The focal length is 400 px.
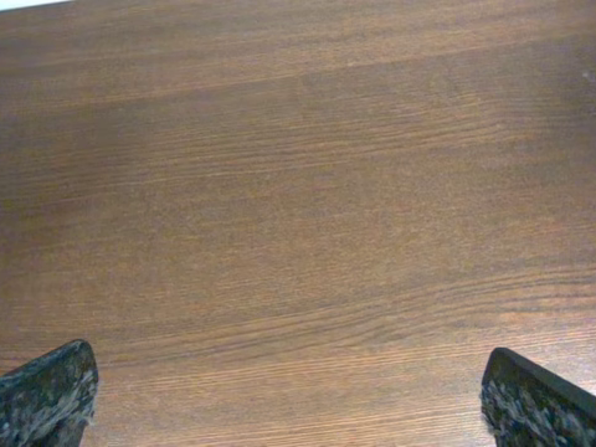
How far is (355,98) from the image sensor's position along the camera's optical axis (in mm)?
413

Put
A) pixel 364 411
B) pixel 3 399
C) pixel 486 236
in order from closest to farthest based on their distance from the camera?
pixel 3 399 → pixel 364 411 → pixel 486 236

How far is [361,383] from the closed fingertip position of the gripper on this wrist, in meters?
0.265

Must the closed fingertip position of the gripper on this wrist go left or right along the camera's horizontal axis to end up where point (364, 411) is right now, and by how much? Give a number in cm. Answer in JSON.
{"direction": "right", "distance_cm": 5.6}

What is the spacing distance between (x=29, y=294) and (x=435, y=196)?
1.284 feet

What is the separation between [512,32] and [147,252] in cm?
43.8

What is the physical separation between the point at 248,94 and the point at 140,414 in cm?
31.8

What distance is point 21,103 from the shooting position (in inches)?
17.21

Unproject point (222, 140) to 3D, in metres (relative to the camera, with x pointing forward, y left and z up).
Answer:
(0.408, 0.076, 0.083)

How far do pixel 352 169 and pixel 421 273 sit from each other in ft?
0.385

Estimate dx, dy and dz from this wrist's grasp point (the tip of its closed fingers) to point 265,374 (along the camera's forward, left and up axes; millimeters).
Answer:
(246, 27, -94)

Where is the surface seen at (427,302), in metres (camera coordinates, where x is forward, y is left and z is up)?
(0.351, -0.113, -0.069)

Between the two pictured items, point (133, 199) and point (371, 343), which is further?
point (133, 199)

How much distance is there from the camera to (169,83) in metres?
0.433

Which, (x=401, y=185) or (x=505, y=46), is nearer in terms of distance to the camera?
(x=401, y=185)

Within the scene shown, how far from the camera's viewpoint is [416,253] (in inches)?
14.32

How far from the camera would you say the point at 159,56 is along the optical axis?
44.4 cm

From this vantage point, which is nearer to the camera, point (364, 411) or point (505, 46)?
point (364, 411)

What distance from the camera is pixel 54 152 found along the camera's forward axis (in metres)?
0.417

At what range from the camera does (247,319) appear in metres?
0.356

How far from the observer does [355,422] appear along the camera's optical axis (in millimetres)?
327

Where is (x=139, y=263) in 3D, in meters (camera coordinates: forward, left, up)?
(0.376, 0.148, -0.038)

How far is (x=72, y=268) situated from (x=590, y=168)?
498mm

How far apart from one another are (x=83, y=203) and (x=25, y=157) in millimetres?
90

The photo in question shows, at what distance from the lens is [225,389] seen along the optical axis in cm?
34.0

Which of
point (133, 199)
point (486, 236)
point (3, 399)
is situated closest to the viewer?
point (3, 399)

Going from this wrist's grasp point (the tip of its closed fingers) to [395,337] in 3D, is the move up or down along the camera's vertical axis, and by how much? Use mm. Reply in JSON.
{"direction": "down", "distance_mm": 63}
